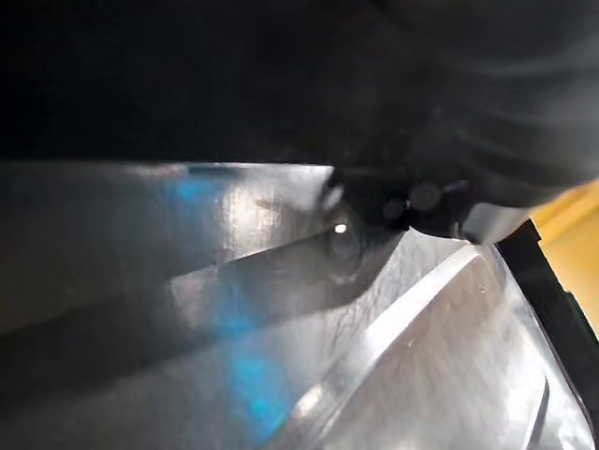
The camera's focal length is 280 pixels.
(1) Distance of the surface at <460, 306> from the lens, in metres?
Solution: 0.126 m from the camera.
(2) What distance is the surface at <273, 72> from the camera at, in metres?
Solution: Close to 0.051 m.
(3) what is distance of the surface at <405, 307> to the camera
(Unit: metres)
Solution: Maybe 0.100 m.
